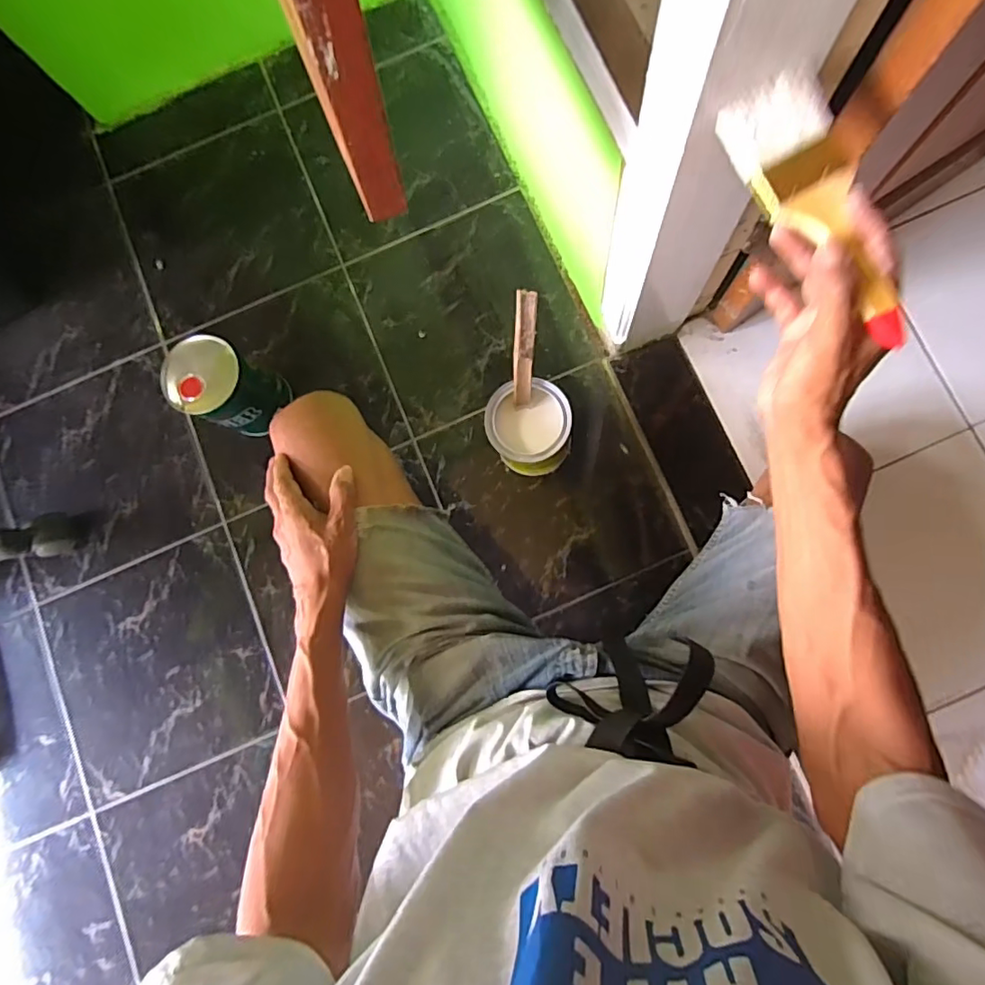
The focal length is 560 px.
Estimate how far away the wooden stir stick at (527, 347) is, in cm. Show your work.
Opposite edges: (527, 289), (521, 407)
True size ≈ 13.5 cm
Size in pixels = √((527 − 521)² + (407 − 289)²) = 118 px
Distance = focal length × true size / size in pixels = 560 × 13.5 / 118 = 64.1 cm
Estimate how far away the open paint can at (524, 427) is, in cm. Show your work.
Opposite edges: (535, 377), (535, 477)
True size ≈ 13.2 cm
Size in pixels = 477 − 377 = 100 px
Distance = focal length × true size / size in pixels = 560 × 13.2 / 100 = 73.9 cm
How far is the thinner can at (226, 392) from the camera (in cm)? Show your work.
Opposite edges: (168, 352), (270, 423)
True size ≈ 16.9 cm
Size in pixels = √((270 − 168)² + (423 − 352)²) = 124 px
Distance = focal length × true size / size in pixels = 560 × 16.9 / 124 = 76.3 cm
